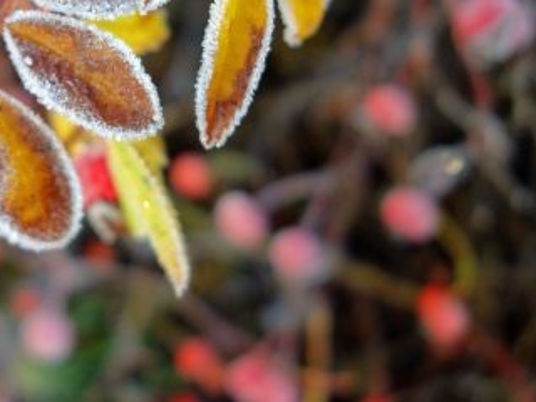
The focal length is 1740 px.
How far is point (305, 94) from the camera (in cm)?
42.3
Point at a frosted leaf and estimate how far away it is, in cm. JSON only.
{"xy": [233, 44], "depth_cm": 20.2}
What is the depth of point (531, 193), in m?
0.419
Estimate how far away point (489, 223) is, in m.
0.427
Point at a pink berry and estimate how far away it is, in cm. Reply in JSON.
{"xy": [493, 24], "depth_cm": 31.6}
